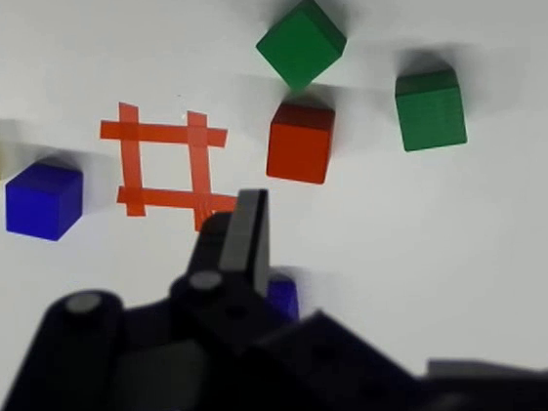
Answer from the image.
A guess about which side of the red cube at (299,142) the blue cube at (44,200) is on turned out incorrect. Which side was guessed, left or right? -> Right
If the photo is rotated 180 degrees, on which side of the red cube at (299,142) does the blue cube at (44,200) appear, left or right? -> Right
